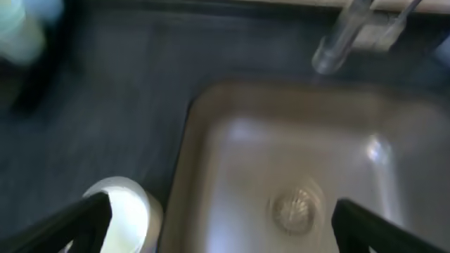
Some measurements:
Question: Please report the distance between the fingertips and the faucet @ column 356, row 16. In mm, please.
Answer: 334 millimeters, roughly.

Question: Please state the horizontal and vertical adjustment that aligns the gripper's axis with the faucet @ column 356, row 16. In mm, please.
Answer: Move the gripper 176 millimeters right and 61 millimeters up.

